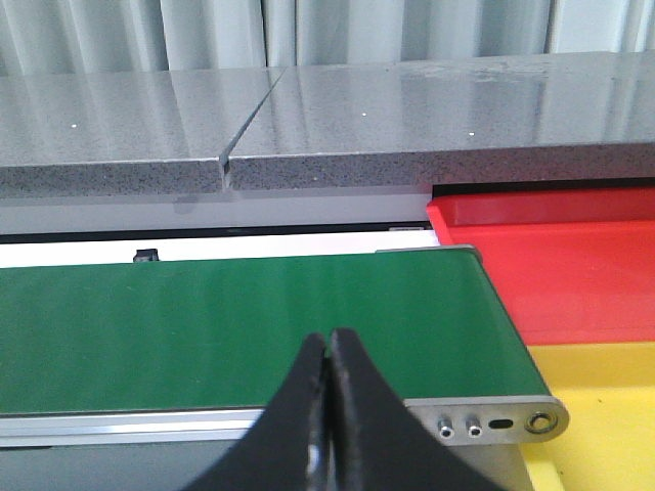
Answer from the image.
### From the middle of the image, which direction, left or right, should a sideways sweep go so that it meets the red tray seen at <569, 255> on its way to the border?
right

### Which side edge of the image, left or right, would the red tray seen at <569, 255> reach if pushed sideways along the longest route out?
left

